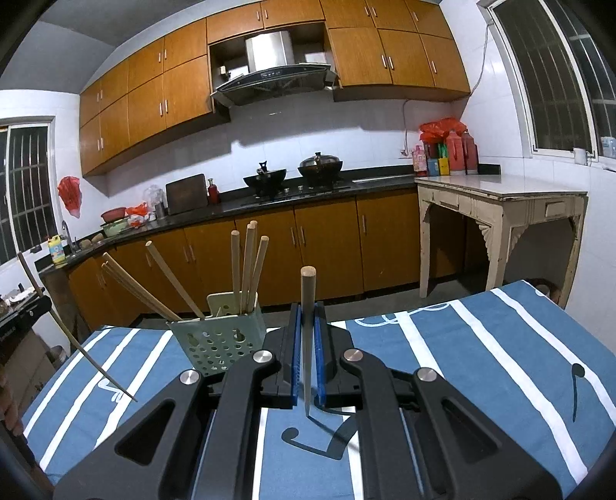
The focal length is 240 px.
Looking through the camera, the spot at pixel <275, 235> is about 1493 mm away.
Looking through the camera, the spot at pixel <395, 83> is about 1331 mm away.
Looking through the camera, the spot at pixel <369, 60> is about 1274 mm away.
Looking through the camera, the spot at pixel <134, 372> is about 351 mm away.
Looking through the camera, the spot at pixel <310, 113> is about 1761 mm away.
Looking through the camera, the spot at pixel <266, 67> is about 1356 mm away.
